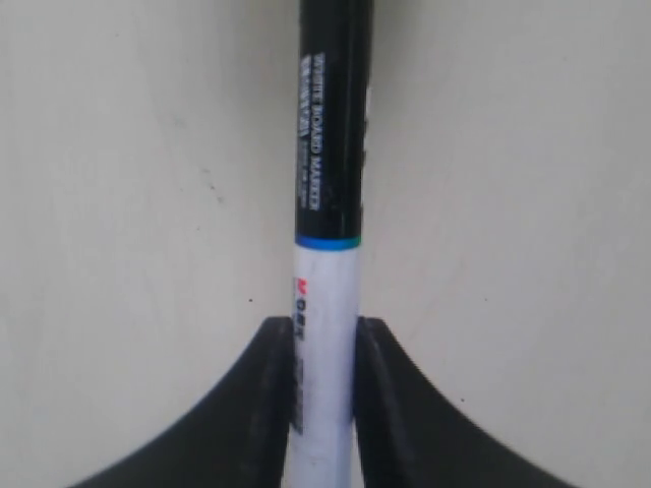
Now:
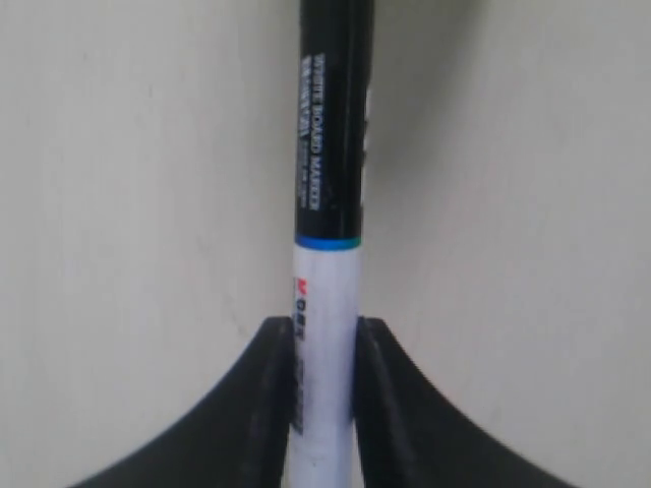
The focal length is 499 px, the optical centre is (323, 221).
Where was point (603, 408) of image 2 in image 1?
[563, 261]
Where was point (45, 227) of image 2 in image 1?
[21, 102]
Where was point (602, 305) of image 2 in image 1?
[565, 160]
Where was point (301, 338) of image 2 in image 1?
moved
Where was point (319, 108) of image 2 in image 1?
moved
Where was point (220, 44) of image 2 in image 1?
out of view
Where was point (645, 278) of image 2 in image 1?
[607, 131]
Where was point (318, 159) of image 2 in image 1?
moved
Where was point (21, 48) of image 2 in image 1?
out of view
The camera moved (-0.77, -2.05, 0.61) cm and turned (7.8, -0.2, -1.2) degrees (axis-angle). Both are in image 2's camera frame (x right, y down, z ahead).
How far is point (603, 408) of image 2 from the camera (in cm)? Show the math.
Match in image 1: (563, 261)
Lens distortion: small
Corrected for the turn = (563, 261) rotated by (-7.8, 0.2, 1.2) degrees = (569, 336)
Parallax in y = 336 - 408 = -72 px
Pixels from centre = 336 - 221 = 115 px
Depth = (focal length * move down - pixels from centre * move ahead) / parallax = (499 * (-2.05) - 115 * 0.61) / (-72) = (-1022.95 - 70.15) / (-72) = -1093.1 / (-72) = 15.2 cm
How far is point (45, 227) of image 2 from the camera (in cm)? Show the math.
Match in image 1: (21, 102)
Lens distortion: small
Corrected for the turn = (21, 102) rotated by (-7.8, 0.2, 1.2) degrees = (32, 166)
Parallax in y = 166 - 227 = -61 px
Pixels from centre = 166 - 221 = -55 px
Depth = (focal length * move down - pixels from centre * move ahead) / parallax = (499 * (-2.05) - (-55) * 0.61) / (-61) = (-1022.95 - (-33.55)) / (-61) = -989.4 / (-61) = 16.2 cm
